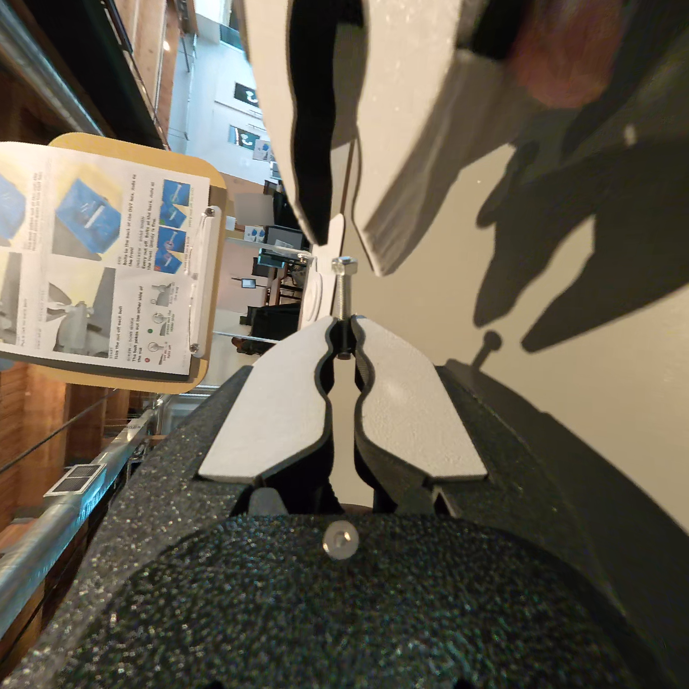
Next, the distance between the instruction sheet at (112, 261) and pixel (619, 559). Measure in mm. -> Just about 538 millimeters.
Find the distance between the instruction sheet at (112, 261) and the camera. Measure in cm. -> The instruction sheet at (112, 261) sits about 39.7 centimeters away.
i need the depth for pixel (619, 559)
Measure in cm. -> Around 8.6 centimeters.
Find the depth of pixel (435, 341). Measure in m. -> 0.174 meters or so.
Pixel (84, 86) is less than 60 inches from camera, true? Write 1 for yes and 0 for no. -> 0
